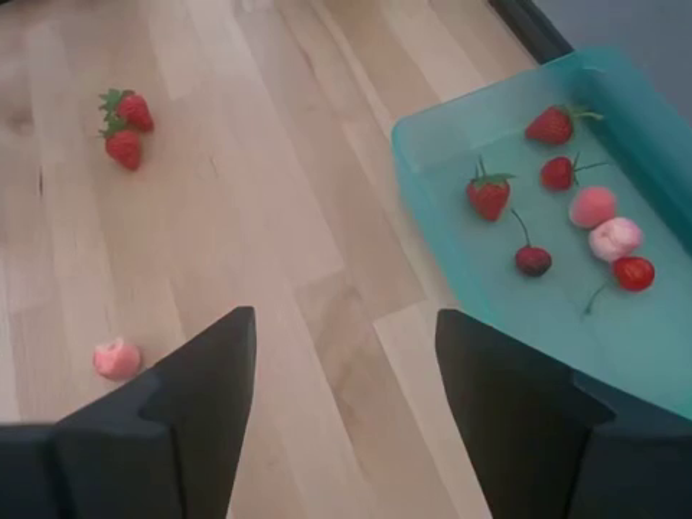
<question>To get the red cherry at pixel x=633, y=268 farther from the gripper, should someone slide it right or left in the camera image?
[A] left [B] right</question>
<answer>B</answer>
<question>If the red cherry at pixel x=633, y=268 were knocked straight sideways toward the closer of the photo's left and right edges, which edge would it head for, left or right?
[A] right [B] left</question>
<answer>A</answer>
